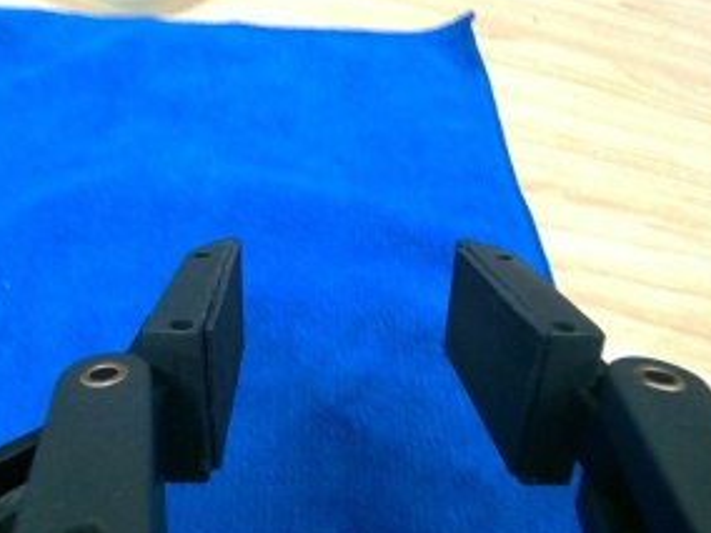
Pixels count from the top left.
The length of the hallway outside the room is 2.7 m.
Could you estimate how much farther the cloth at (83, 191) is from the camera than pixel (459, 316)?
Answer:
Something like 2.5 in.
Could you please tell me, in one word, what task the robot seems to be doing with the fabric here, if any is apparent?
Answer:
Unclear
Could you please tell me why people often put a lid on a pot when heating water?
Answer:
A lid keeps the heat in, so the water boils sooner.
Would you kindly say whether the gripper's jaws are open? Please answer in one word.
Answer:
Yes
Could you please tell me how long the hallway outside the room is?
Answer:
The hallway outside the room is 2.7 m long.
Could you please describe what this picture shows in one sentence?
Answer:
Two dark gripper jaws are held apart above a blue cloth lying on a light surface with a wood-grain pattern.
